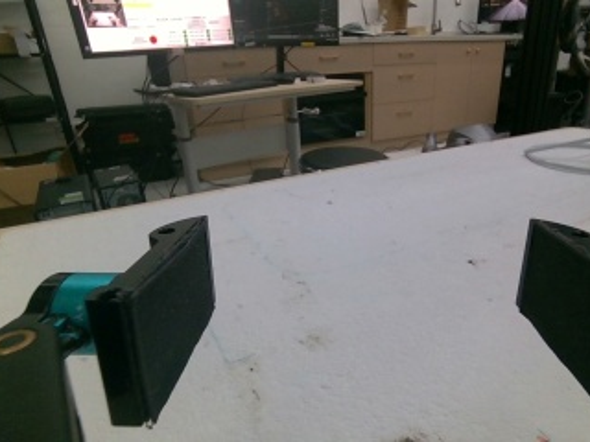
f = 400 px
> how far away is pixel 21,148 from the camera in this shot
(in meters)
2.65 m
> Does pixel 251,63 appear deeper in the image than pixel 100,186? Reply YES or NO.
YES
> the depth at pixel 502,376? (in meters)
0.18 m
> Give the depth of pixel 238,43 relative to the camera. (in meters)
1.76 m
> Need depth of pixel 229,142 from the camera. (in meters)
1.98 m
